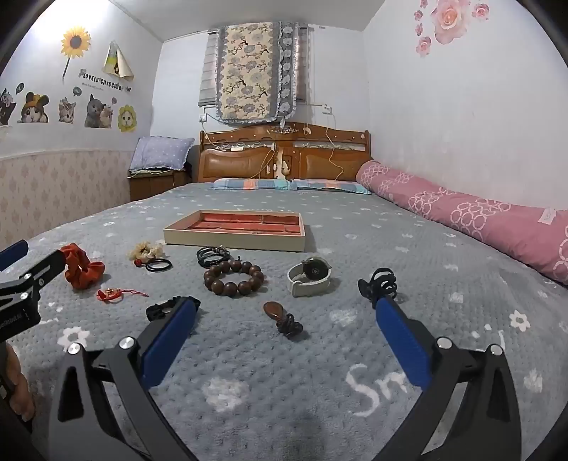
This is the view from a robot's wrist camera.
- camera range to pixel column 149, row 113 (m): 1.95
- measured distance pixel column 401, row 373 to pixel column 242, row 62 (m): 2.62
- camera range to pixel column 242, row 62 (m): 1.79
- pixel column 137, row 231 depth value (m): 0.54
